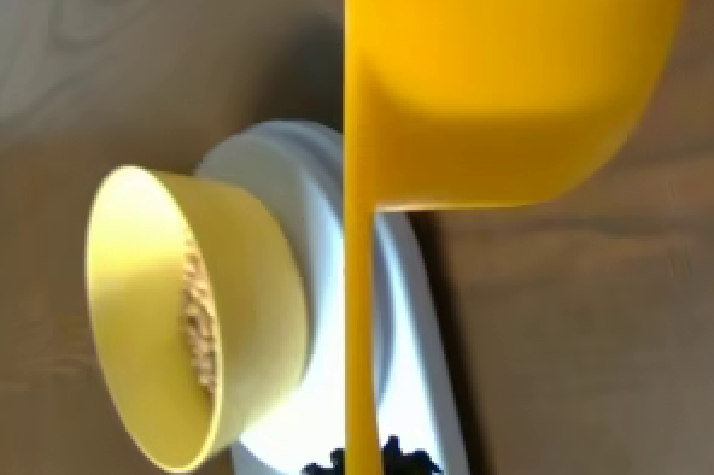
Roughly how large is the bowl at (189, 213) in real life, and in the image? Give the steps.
True size: about 11.1 cm
Edges: (197, 179), (197, 466)
Size in the image = 466 - 179 = 287 px
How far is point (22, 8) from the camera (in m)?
0.632
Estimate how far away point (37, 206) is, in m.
0.657
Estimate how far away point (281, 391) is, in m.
0.289
